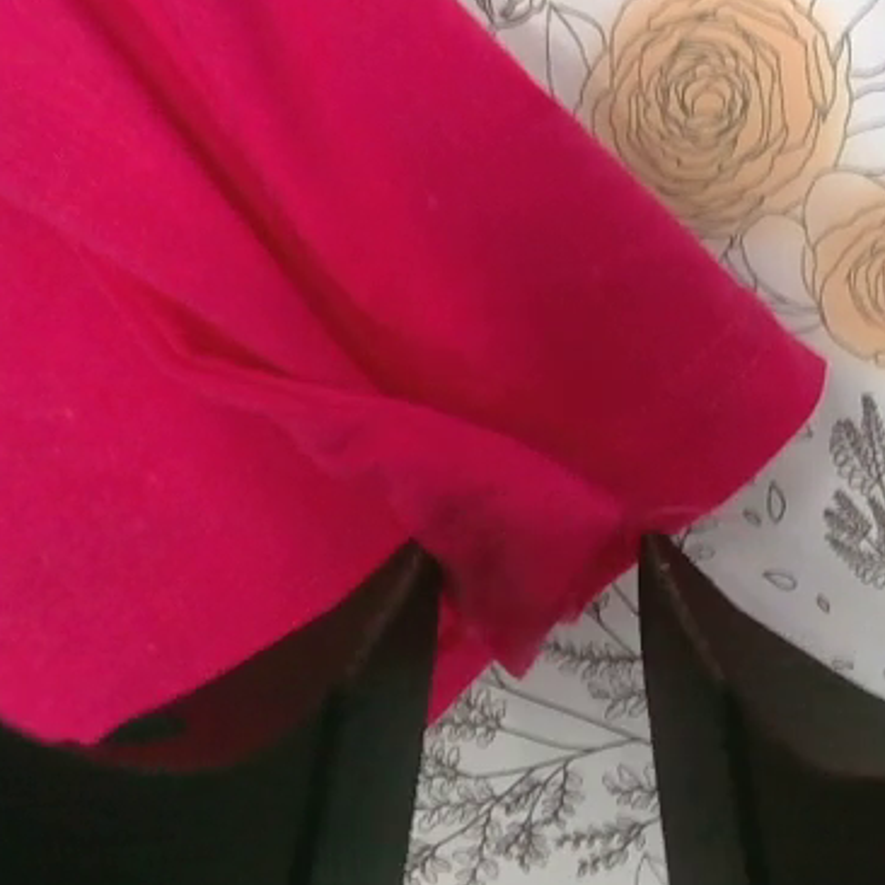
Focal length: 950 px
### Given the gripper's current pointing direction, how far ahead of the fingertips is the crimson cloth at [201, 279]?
27 mm

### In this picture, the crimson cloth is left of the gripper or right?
left

